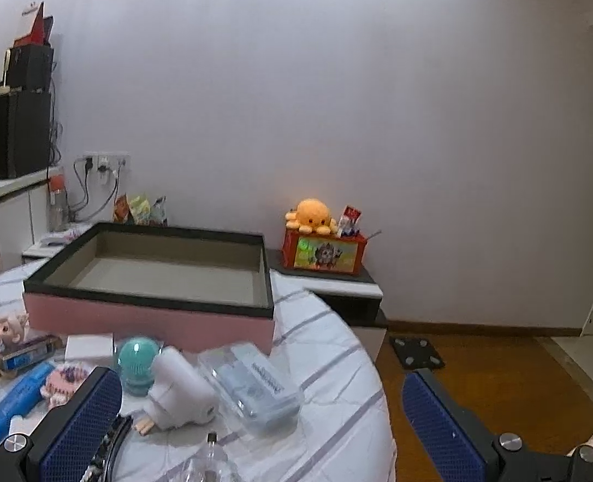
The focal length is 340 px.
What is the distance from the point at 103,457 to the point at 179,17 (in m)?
1.568

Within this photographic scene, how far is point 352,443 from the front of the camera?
0.772 feet

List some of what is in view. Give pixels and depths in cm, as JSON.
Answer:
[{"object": "plush octopus", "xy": [310, 214], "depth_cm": 133.1}, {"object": "low cabinet", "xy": [348, 284], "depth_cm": 131.1}]

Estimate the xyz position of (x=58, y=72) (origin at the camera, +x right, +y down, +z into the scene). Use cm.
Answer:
(-107.8, -84.2, 114.8)

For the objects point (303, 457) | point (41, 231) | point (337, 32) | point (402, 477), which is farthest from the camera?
point (337, 32)

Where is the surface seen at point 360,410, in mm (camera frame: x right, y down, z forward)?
(61, 151, 275)

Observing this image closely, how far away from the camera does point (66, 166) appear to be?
129.2 cm

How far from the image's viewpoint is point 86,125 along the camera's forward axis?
4.141 feet

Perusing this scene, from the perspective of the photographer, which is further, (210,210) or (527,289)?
(527,289)

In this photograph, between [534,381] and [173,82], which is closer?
[173,82]

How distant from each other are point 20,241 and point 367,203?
153.4cm

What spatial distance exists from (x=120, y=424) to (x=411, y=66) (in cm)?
167.8

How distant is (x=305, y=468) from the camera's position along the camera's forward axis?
20.7 centimetres

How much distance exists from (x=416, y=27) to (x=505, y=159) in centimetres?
84.0

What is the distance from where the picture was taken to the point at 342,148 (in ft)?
4.823

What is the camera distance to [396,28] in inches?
51.74

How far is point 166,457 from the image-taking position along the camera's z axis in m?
0.192

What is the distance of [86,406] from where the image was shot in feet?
0.229
